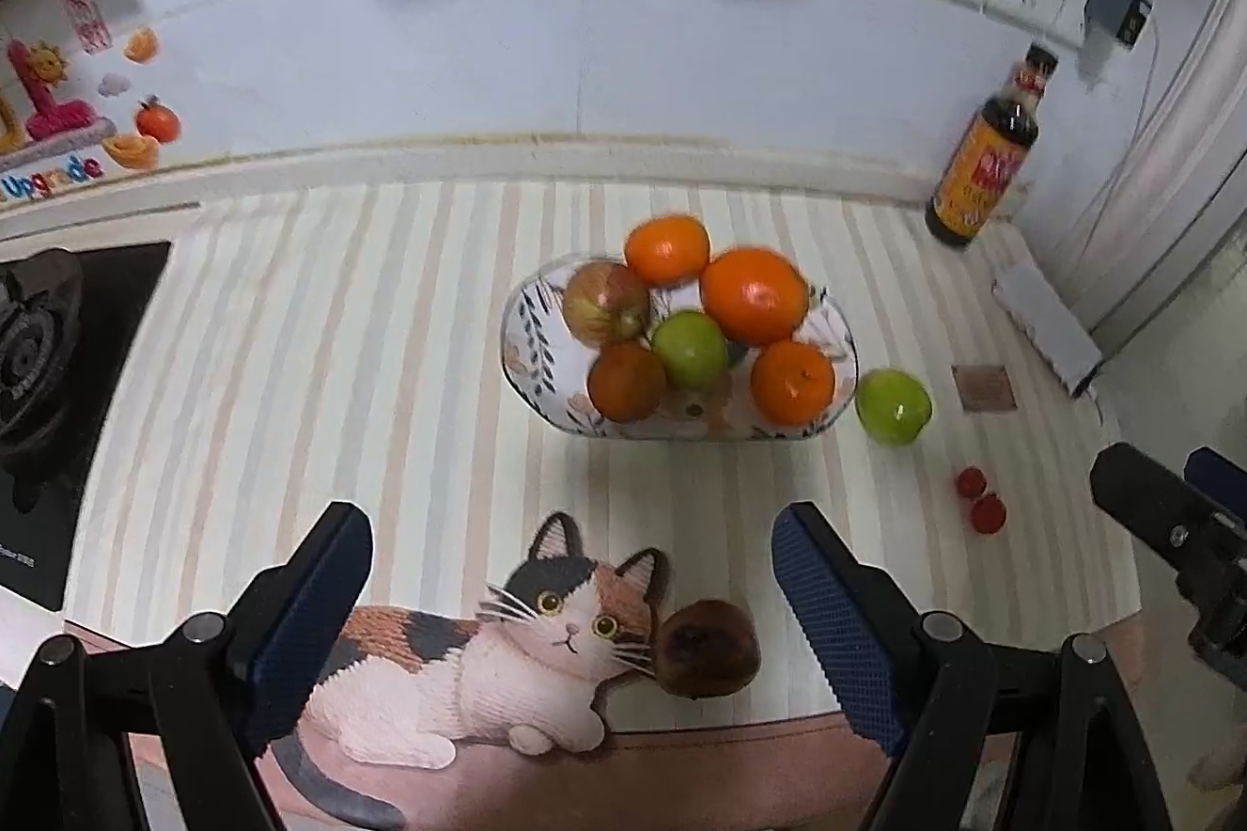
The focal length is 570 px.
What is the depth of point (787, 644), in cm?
32.2
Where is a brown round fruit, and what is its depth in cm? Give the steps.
Position in the image: (624, 382)
Opposite edges: (609, 418), (644, 347)
Span in the image = √((644 − 609)² + (418 − 347)²) = 79 px
Physical span ≈ 5.1 cm
Distance from the camera = focal length × physical span ÷ span in the image = 570 × 5.1 ÷ 79 = 36.8 cm
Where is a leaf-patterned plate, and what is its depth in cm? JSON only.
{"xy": [546, 365], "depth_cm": 42.0}
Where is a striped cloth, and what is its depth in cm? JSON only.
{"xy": [317, 348], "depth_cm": 43.7}
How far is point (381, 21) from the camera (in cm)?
39.3
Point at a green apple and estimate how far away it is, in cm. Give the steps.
Position in the image: (687, 343)
Opposite edges: (672, 314), (710, 386)
Span in the image = √((710 − 672)² + (386 − 314)²) = 81 px
Physical span ≈ 5.6 cm
Distance from the camera = focal length × physical span ÷ span in the image = 570 × 5.6 ÷ 81 = 39.4 cm
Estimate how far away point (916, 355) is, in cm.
43.8
